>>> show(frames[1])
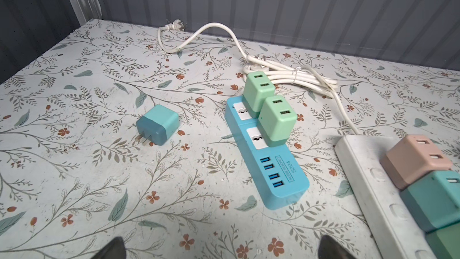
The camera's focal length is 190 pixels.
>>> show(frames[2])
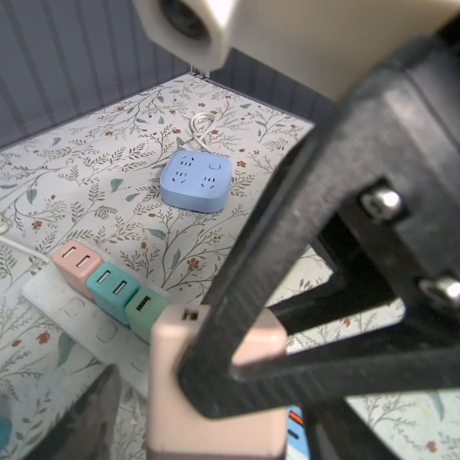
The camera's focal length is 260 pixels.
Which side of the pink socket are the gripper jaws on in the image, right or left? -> right
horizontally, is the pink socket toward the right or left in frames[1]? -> right
